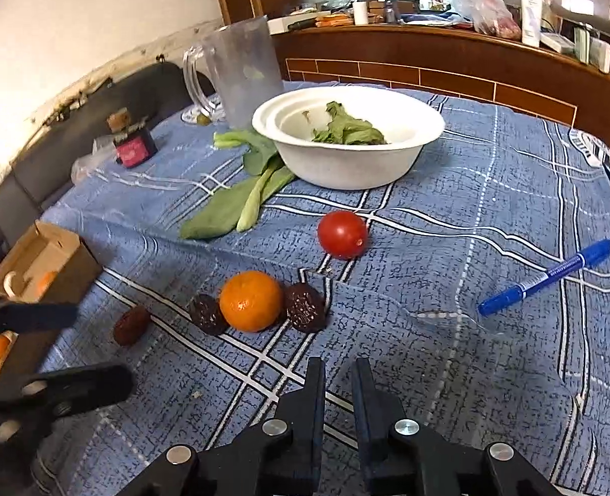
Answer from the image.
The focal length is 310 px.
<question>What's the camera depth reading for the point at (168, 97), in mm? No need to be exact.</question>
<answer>approximately 1123 millimeters</answer>
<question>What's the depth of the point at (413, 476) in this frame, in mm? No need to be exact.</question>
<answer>approximately 54 millimeters</answer>
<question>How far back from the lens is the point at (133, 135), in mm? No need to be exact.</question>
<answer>approximately 386 millimeters</answer>
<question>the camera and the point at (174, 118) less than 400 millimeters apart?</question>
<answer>nope</answer>
